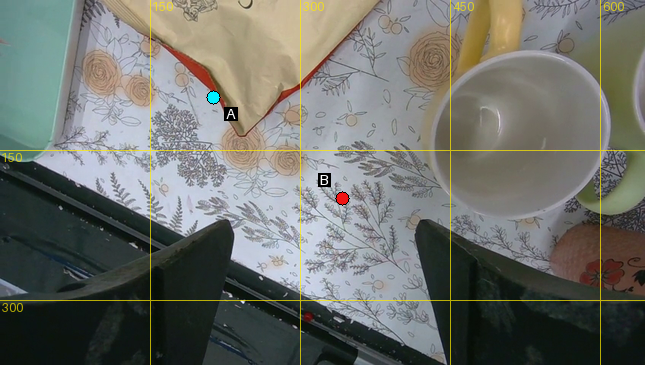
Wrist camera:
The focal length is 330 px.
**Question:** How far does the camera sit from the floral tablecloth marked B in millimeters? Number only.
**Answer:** 284

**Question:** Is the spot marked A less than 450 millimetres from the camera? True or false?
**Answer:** True

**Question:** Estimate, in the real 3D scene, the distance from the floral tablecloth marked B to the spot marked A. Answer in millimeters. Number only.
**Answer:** 141

